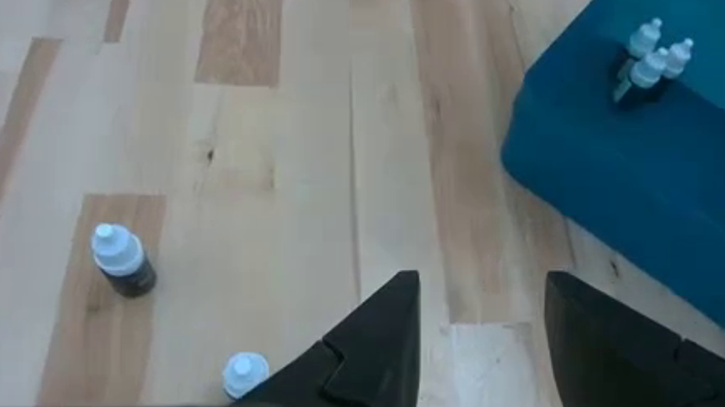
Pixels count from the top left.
> Which way would a fan aimed from the white cap at (246, 372) at the dark bottle at (119, 254) push the air, left or right as seen by the camera?
[A] left
[B] right
A
> Which way in the image would the dark bottle at (119, 254) need to slide to cover the white cap at (246, 372), right or left?
[A] right
[B] left
A
